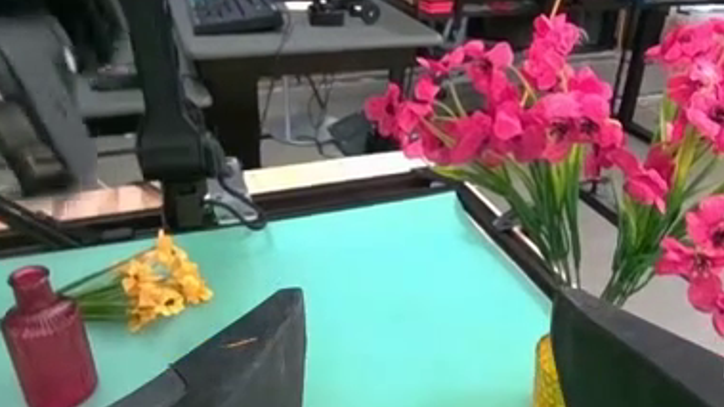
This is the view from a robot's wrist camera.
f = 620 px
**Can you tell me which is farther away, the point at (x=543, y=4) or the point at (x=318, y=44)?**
the point at (x=543, y=4)

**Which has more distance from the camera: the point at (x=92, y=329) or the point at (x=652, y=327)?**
the point at (x=92, y=329)

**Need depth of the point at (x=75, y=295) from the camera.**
25.7 inches

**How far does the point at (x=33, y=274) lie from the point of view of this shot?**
19.9 inches

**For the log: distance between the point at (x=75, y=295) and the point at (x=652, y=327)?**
26.2 inches

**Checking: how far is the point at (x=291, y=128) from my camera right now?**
125.1 inches

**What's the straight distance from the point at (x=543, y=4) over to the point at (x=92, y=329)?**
93.0 inches

